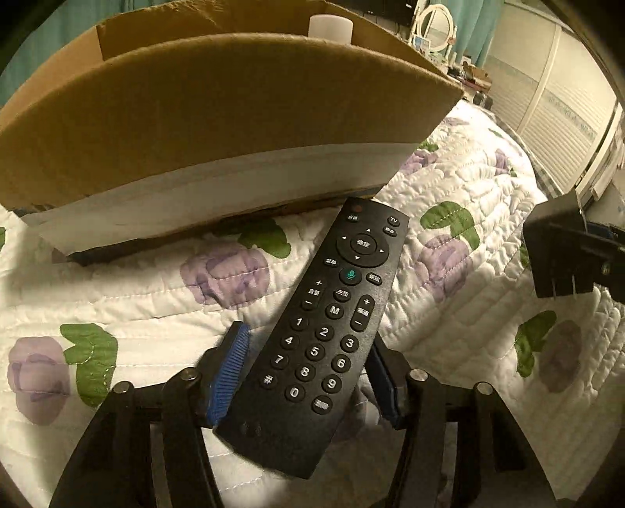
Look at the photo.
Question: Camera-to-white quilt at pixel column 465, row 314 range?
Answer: Approx. 10.1 cm

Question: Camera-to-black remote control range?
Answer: Approx. 7.4 cm

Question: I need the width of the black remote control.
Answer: Approx. 3.7 cm

